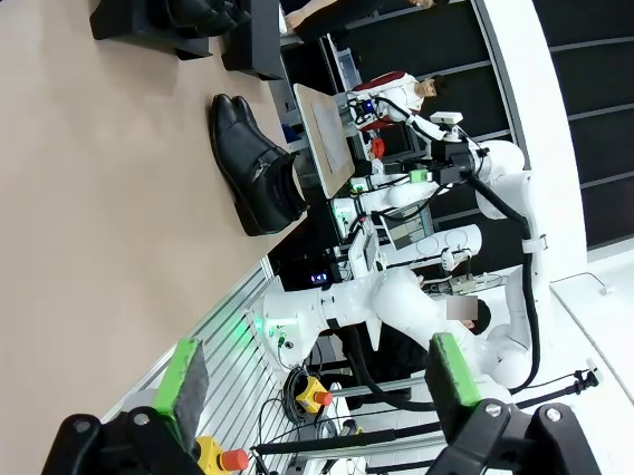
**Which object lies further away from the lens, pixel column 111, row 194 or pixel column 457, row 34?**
pixel column 457, row 34

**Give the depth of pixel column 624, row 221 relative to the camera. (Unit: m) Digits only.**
3.77

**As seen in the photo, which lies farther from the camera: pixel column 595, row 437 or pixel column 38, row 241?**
pixel column 595, row 437

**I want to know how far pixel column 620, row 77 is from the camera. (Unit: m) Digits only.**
3.28

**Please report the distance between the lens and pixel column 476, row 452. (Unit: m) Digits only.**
0.09

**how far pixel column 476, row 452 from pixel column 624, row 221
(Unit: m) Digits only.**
5.13

